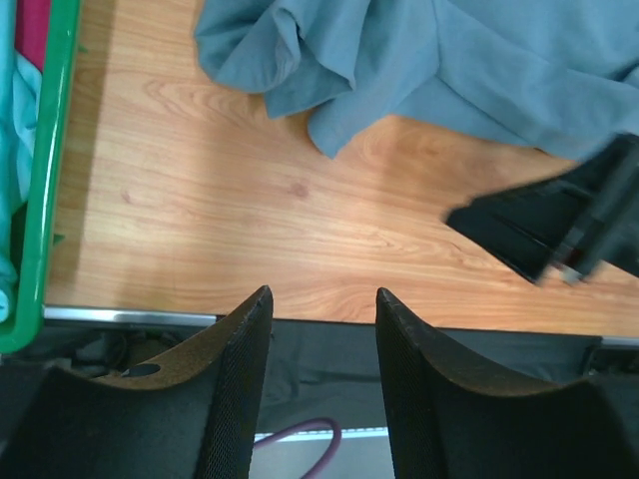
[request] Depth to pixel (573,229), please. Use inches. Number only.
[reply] 9.6
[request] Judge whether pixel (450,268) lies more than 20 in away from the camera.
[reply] No.
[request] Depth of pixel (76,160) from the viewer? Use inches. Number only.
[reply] 10.5
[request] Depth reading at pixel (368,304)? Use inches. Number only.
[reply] 14.8
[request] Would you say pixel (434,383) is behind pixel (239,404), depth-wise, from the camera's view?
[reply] No.
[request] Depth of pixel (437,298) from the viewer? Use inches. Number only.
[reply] 15.8
